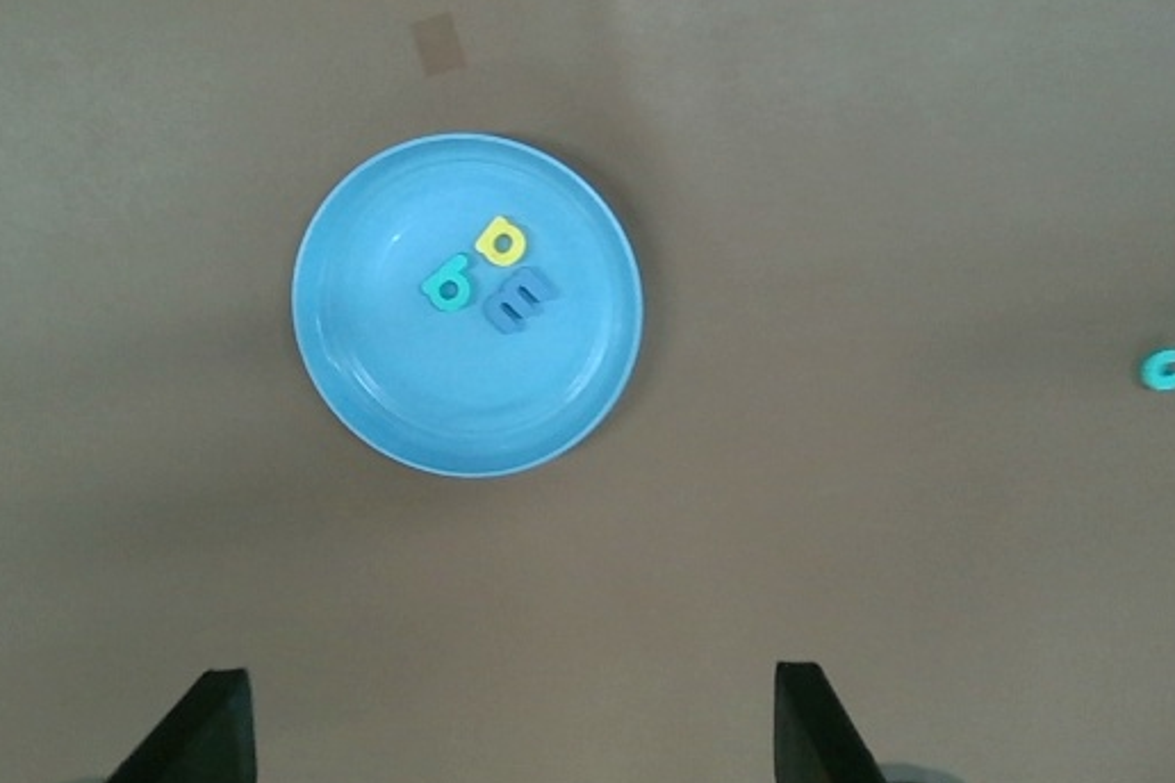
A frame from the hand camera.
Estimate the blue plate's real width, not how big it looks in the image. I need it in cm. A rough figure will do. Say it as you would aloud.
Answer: twenty centimetres
